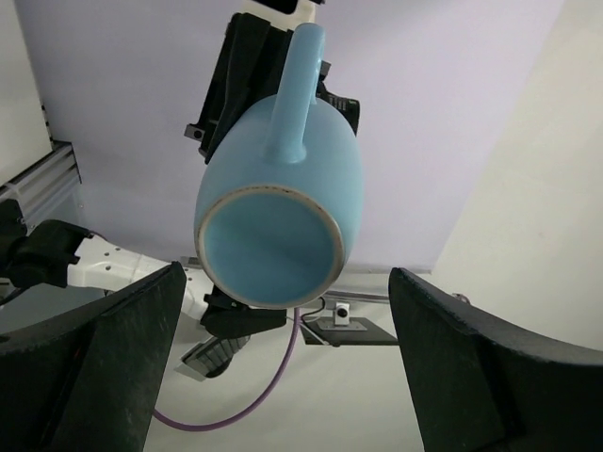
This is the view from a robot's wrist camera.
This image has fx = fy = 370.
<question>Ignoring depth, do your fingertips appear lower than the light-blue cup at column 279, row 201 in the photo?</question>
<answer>Yes.</answer>
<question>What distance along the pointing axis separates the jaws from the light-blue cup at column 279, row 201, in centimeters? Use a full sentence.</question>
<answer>In the gripper's forward direction, the gap from the tips to the light-blue cup at column 279, row 201 measures 0.6 centimeters.</answer>
